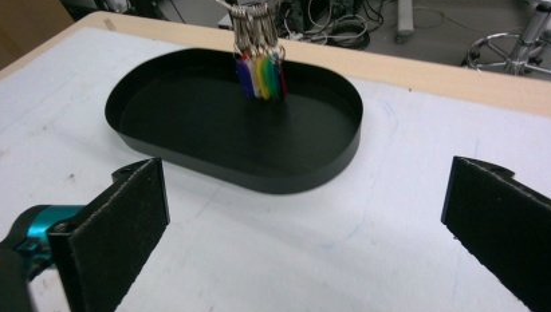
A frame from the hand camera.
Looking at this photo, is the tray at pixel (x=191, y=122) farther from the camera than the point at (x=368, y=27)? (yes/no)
no
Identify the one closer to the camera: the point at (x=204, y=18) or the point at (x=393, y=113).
the point at (x=393, y=113)
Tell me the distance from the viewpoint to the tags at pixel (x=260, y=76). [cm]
31 centimetres
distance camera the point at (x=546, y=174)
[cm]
24 centimetres
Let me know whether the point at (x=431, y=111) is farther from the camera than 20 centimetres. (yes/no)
yes
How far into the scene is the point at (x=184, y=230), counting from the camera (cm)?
25 centimetres
